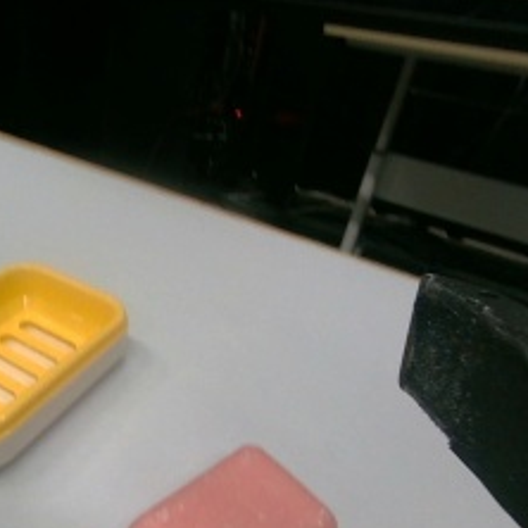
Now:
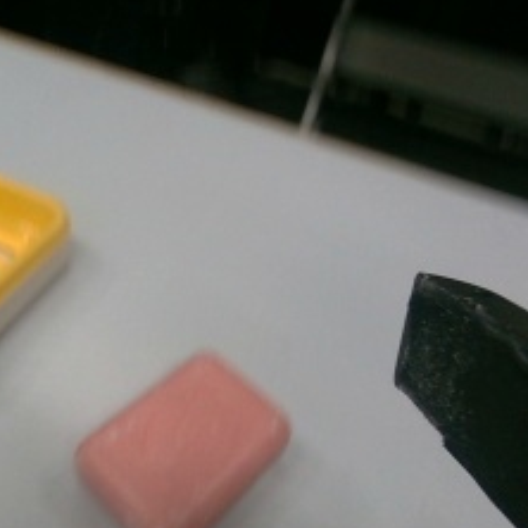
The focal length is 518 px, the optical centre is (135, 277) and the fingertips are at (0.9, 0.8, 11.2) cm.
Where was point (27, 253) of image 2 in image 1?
[88, 344]
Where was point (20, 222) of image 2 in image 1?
[82, 318]
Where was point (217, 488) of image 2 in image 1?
out of view
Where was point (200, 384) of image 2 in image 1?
[248, 473]
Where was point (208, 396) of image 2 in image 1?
[255, 485]
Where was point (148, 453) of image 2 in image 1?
out of view
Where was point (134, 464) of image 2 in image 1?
out of view
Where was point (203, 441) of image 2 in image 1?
[251, 527]
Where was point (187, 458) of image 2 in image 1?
out of view
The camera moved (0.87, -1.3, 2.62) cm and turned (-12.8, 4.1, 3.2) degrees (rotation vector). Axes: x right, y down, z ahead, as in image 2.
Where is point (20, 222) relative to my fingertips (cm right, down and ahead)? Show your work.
Same point in image 1: (82, 318)
Lens distortion: small
Corrected for the turn = (82, 318) rotated by (12.8, -4.1, -3.2) degrees = (43, 206)
Parallax in x = 43 - 20 = 23 px
Pixels from centre = 43 - 135 = -92 px
Depth = (focal length * move right - pixels from centre * move ahead) / parallax = (518 * 0.87 - (-92) * 2.62) / 23 = (450.66 - (-241.04)) / 23 = 691.7 / 23 = 30.1 cm
Right of the camera = (x - centre x) * depth / focal length = (20 - 135) * 30.1 / 518 = -6.7 cm
Down from the camera = (y - centre y) * depth / focal length = (222 - 277) * 30.1 / 518 = -3.2 cm
From the fingertips = (right, down, depth) - fingertips = (-6.7, -3.2, 30.1) - (0.9, 0.8, 11.2) = (-7.6, -4.0, 18.9) cm
Between the fingers? no
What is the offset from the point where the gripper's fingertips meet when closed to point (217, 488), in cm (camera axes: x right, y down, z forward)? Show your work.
Same point in image 1: out of view, so can't triangulate
Depth by eye: about 18.2 cm
Right of the camera = (x - centre x) * depth / focal length = (217 - 135) * 18.2 / 518 = 2.9 cm
Down from the camera = (y - centre y) * depth / focal length = (488 - 277) * 18.2 / 518 = 7.4 cm
From the fingertips = (right, down, depth) - fingertips = (2.9, 7.4, 18.2) - (0.9, 0.8, 11.2) = (2.0, 6.6, 7.0) cm
Between the fingers? no
